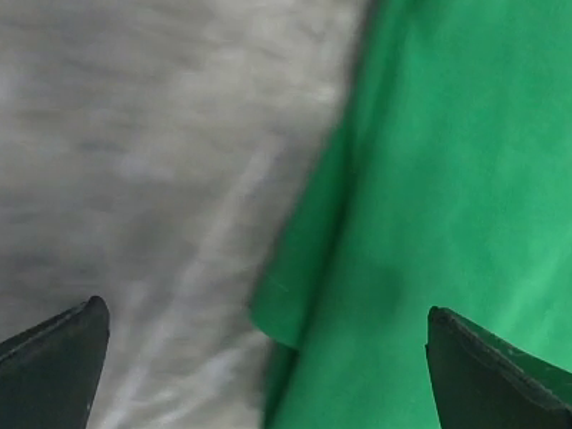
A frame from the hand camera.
<question>What's the as-the-crow-flies distance from the surface at (x=411, y=205) to the surface at (x=393, y=365)? Report lengths in inches. Digits only.</question>
<answer>2.3</answer>
<question>From this vantage point, how far off is the surface at (x=185, y=198)? Report lengths in inches. Digits only.</question>
<answer>6.1</answer>
<question>Depth-wise, the surface at (x=368, y=359) or the surface at (x=5, y=213): which comes first?</question>
<answer>surface at (x=5, y=213)</answer>
<question>Please tell me the depth of the surface at (x=429, y=295) as seen from the camera. Report lengths in inches. Digits only.</question>
<answer>7.4</answer>
<question>So how much further back is the surface at (x=393, y=365) than the surface at (x=45, y=206), then? Report lengths in inches. Digits only.</question>
<answer>2.3</answer>
